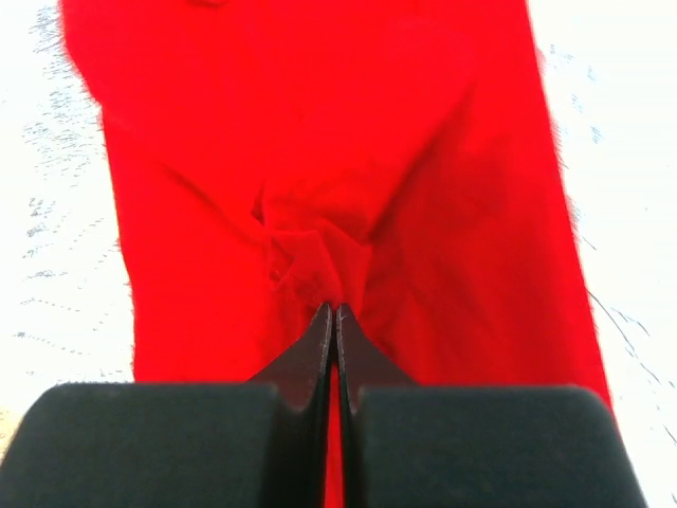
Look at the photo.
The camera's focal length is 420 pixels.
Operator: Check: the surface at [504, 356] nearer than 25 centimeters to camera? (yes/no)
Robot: yes
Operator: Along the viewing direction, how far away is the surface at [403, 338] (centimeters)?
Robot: I'd estimate 18.7 centimeters.
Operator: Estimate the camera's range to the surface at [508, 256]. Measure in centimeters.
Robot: 17.9 centimeters, roughly.
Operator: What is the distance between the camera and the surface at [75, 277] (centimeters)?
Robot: Its depth is about 23.0 centimeters.
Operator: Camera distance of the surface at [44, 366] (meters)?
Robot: Depth: 0.233 meters.
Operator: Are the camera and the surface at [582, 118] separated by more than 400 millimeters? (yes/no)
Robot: no
